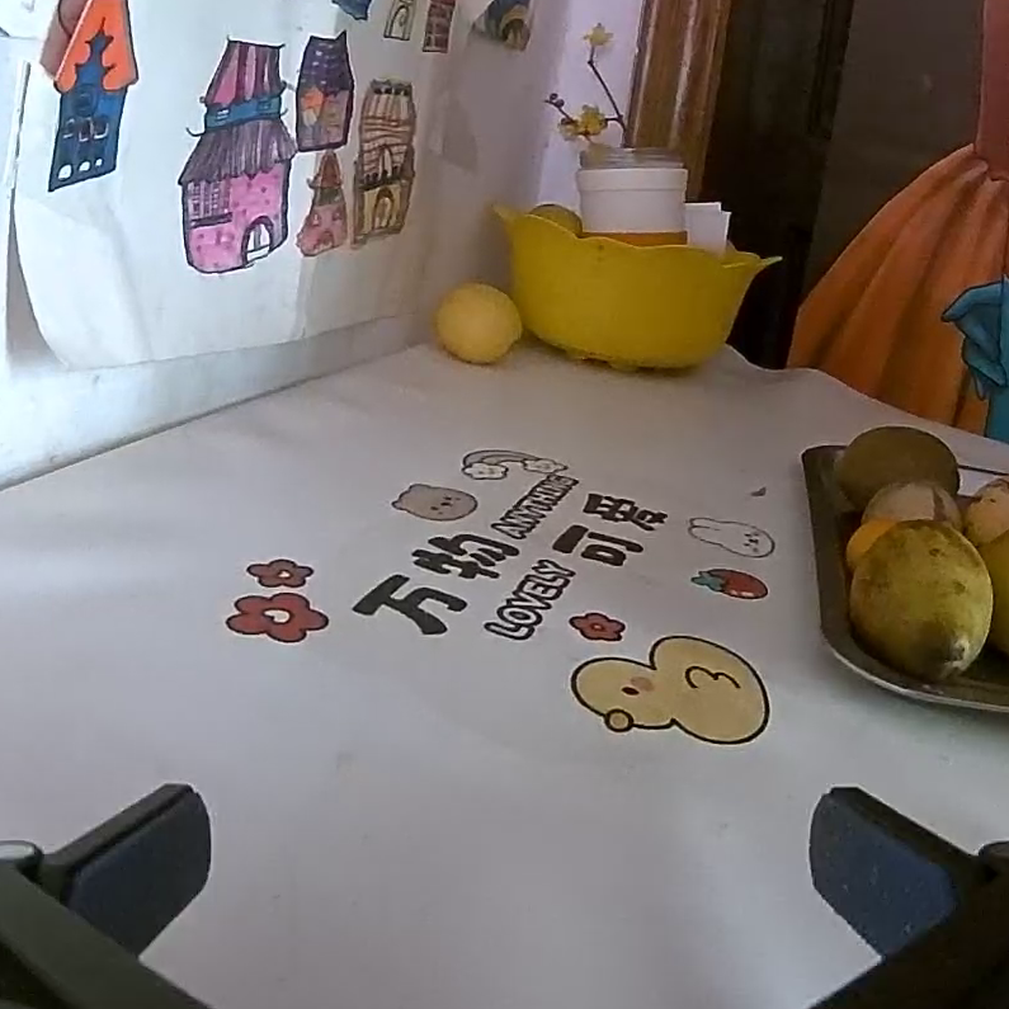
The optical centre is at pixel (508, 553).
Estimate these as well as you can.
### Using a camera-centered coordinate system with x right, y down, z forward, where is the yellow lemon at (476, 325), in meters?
(-0.022, -0.160, 0.612)

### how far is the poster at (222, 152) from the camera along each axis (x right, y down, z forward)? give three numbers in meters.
(-0.130, -0.188, 0.385)

